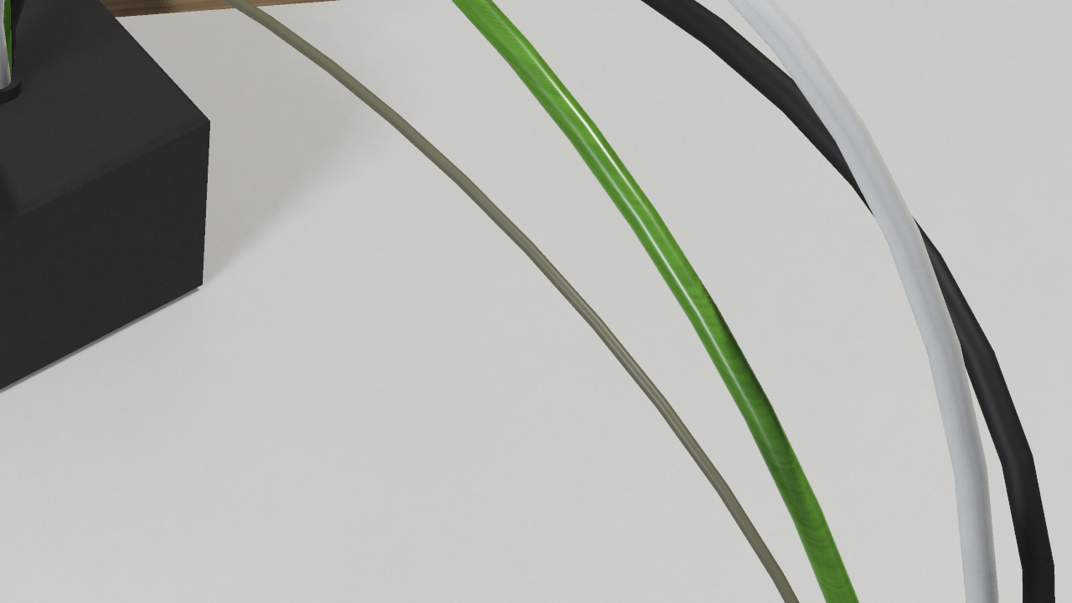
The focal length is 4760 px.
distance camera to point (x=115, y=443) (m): 1.41
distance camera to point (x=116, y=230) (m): 1.40
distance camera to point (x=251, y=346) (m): 1.44
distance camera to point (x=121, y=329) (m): 1.44
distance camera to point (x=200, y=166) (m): 1.40
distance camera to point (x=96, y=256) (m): 1.40
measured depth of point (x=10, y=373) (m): 1.41
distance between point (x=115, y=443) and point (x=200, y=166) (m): 0.09
